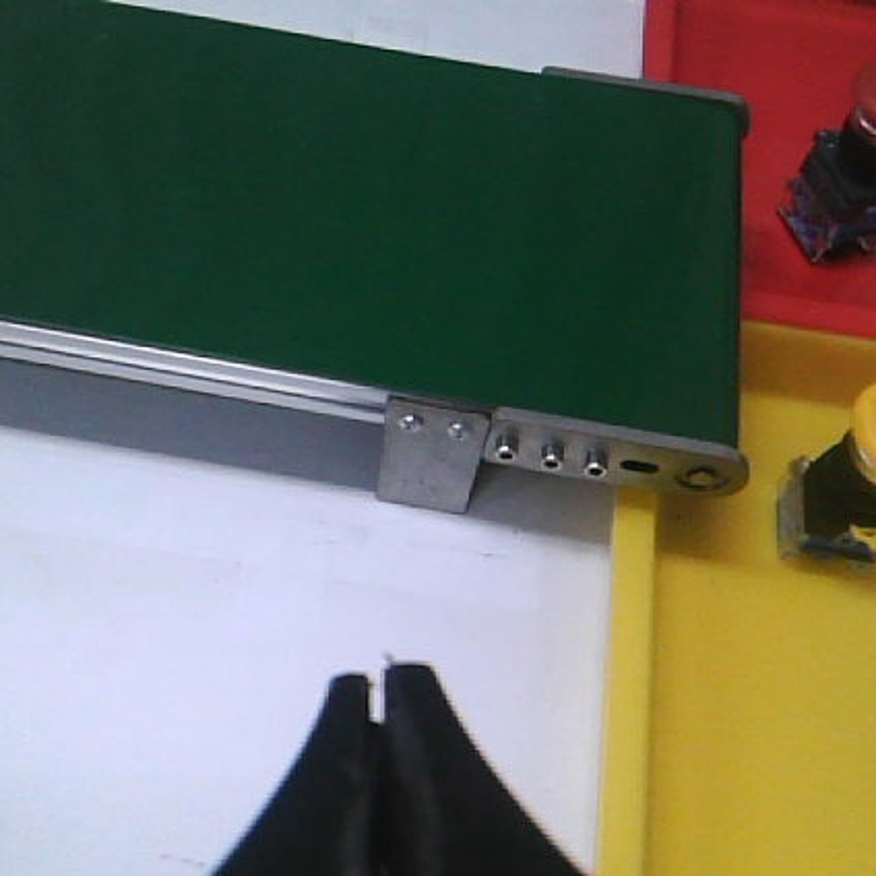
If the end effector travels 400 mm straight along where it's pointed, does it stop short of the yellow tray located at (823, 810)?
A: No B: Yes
A
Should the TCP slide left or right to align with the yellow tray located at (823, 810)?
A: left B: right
B
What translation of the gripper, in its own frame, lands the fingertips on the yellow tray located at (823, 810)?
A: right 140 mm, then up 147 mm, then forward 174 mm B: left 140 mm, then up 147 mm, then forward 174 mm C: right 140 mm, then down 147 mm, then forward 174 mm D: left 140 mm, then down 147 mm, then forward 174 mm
C
